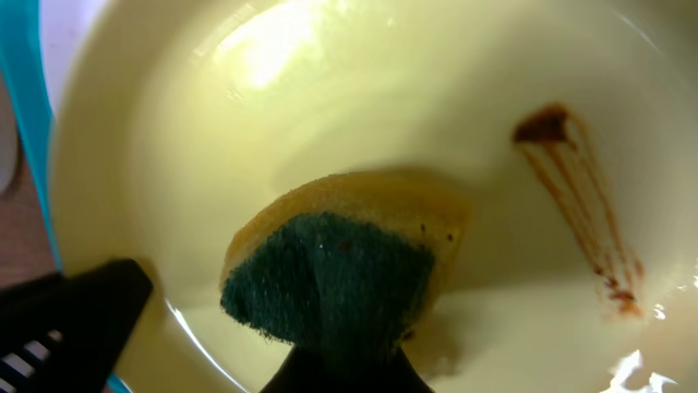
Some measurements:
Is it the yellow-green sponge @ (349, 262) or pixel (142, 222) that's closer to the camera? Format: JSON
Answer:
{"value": "yellow-green sponge @ (349, 262)"}
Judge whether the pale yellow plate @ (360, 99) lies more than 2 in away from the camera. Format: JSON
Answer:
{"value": true}
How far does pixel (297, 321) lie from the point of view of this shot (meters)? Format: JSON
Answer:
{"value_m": 0.068}
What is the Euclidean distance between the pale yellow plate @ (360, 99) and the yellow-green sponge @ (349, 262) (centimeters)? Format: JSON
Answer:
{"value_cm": 4.7}
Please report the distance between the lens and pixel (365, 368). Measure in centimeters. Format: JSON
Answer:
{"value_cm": 6.5}
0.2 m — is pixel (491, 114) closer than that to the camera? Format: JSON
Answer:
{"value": true}
